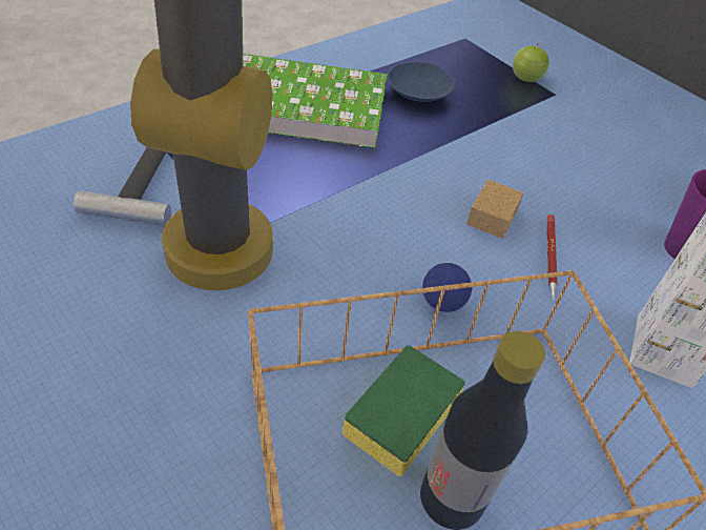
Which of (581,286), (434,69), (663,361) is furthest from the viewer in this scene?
(434,69)

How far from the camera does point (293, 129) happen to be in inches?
36.31

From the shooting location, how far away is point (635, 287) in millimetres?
779

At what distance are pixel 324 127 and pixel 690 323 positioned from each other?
537mm

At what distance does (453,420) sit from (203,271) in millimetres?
343

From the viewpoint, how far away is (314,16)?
258.2 centimetres

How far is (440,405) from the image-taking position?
1.979 feet

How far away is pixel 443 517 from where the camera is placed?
1.800 ft

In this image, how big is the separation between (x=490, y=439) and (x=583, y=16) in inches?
40.50

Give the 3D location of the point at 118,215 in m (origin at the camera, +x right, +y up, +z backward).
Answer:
(-0.283, 0.060, -0.771)

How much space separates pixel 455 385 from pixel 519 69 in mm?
653

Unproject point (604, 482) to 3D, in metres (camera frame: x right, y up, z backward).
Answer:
(0.239, -0.206, -0.602)

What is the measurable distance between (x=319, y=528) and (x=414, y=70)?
0.76 meters

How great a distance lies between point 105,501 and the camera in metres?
0.55

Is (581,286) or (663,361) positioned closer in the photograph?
(581,286)

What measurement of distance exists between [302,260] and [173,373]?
205 millimetres

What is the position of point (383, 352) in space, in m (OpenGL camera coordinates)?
(0.033, -0.093, -0.676)

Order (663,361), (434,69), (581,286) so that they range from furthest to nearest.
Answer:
(434,69) > (663,361) > (581,286)

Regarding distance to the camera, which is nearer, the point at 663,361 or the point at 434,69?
the point at 663,361

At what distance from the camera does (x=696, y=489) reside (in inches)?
23.77

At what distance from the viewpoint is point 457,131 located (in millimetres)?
972

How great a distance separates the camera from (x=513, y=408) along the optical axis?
43.6 cm
